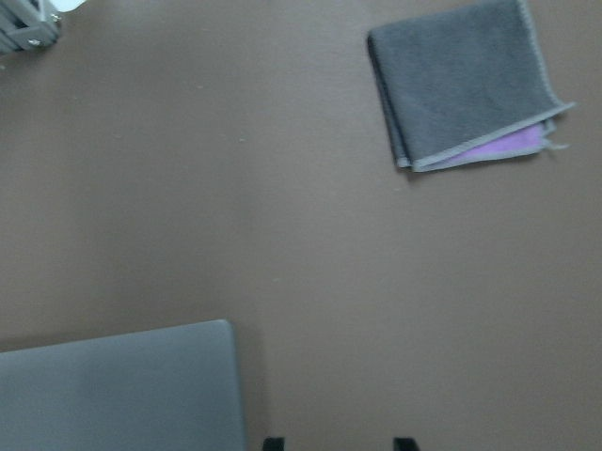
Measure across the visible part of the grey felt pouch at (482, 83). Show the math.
Physical size ≈ 13.5 cm
Edges: (382, 107), (546, 69)
Apparent size = √((546 - 382)² + (107 - 69)²) = 168 px
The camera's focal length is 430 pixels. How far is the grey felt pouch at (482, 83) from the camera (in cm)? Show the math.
Distance = focal length × physical size / apparent size = 430 × 13.5 / 168 = 34.6 cm
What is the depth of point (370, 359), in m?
0.32
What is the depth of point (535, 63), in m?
0.35
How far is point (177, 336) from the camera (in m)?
0.32
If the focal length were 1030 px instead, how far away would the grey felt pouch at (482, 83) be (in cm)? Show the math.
Distance = focal length × physical size / apparent size = 1030 × 13.5 / 168 = 82.8 cm
